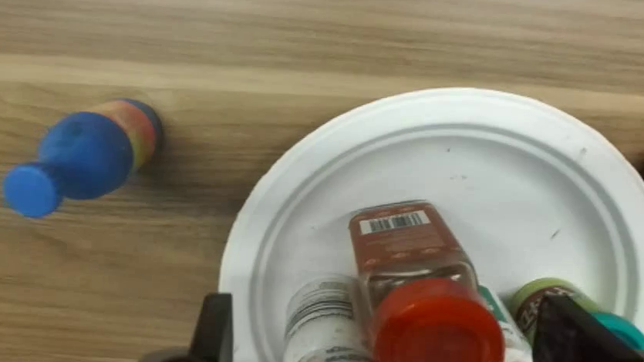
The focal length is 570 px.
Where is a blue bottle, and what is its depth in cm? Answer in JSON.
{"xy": [103, 141], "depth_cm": 20.9}
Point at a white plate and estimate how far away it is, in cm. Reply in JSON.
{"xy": [539, 195], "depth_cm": 27.4}
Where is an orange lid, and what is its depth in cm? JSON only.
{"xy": [440, 337], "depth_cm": 18.7}
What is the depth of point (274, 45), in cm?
25.9
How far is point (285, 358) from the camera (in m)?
0.250
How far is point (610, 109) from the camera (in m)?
0.261
